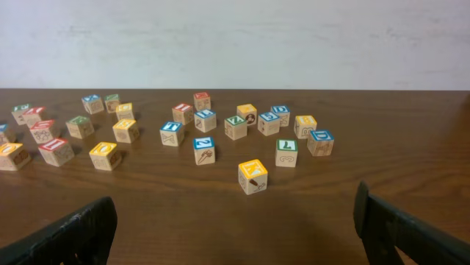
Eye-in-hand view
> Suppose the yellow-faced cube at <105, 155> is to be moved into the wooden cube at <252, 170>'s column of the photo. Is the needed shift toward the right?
yes
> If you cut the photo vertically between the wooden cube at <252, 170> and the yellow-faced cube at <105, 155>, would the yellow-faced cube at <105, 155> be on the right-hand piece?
no
